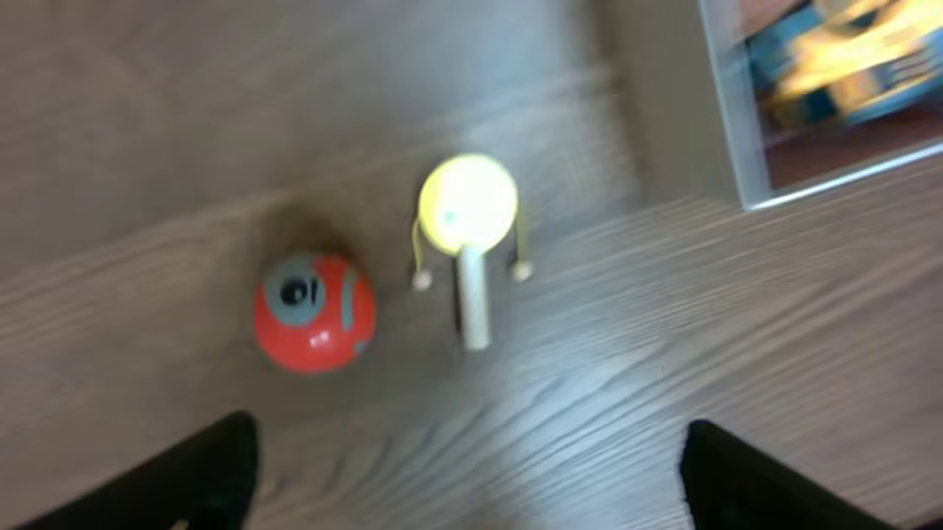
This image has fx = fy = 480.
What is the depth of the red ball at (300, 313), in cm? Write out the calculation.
Real size: about 5.3 cm
Edge pixels: (255, 313), (374, 313)
Size in pixels = 374 - 255 = 119 px
Distance = focal length * real size / size in pixels = 480 * 5.3 / 119 = 21.4 cm
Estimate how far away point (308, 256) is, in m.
0.23
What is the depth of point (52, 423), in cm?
27.3
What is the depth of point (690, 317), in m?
0.29
